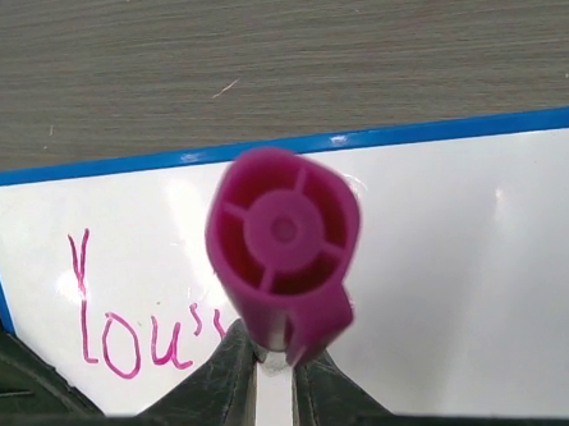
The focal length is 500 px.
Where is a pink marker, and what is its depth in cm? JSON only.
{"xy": [284, 219], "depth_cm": 6.0}
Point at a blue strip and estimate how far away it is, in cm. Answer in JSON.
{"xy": [519, 120], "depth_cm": 14.7}
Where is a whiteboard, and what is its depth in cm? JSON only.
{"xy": [519, 283], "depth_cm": 16.1}
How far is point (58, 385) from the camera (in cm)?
23.8
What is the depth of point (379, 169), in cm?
16.3
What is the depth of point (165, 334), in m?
0.21
